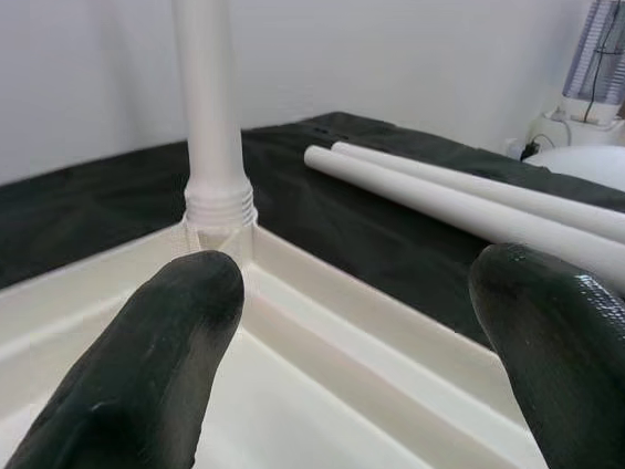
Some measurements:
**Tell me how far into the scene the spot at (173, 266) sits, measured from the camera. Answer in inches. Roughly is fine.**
About 3 in

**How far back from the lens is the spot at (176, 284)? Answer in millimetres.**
About 77 mm

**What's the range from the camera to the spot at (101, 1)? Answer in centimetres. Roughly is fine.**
About 44 cm

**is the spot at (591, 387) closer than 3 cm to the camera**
No

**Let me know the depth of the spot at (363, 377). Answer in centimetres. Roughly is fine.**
About 23 cm

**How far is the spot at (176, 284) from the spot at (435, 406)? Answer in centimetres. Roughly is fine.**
About 18 cm

